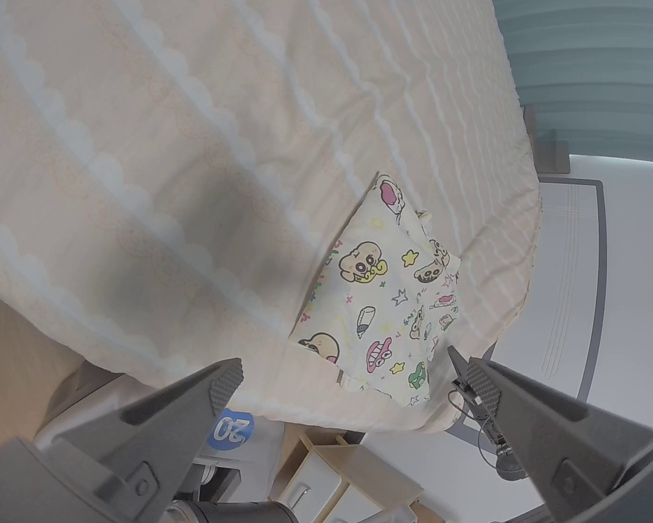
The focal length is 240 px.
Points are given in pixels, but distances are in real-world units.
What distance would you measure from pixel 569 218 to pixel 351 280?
1.407m

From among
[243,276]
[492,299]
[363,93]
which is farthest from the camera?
[492,299]

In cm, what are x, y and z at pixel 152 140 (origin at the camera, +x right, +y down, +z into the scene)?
(-11.0, -7.2, 12.4)

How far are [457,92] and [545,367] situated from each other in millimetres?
1003

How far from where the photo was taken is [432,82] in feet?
0.980

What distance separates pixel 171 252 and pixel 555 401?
197mm

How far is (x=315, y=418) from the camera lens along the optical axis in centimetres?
27.9

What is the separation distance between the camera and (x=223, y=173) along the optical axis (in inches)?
6.22

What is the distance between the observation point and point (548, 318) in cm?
75.5

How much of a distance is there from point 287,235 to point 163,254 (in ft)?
0.310

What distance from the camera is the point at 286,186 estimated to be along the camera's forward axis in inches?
7.52

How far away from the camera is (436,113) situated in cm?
31.7

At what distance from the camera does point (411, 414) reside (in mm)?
461

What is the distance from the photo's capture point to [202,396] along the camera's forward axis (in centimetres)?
6.9

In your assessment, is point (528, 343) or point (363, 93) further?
point (528, 343)

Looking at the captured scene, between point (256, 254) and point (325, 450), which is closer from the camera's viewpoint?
point (256, 254)

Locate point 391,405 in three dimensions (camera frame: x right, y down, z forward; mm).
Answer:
(110, 256, 386)

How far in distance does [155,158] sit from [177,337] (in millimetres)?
121

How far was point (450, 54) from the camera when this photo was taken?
0.327 metres

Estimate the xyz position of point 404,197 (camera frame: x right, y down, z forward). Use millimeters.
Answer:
(86, -72, 257)

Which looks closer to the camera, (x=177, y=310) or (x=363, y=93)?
(x=177, y=310)

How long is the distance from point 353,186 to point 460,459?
3.521 ft

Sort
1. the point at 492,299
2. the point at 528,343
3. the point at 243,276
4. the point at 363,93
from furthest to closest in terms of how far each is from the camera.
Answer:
the point at 528,343 > the point at 492,299 > the point at 363,93 > the point at 243,276
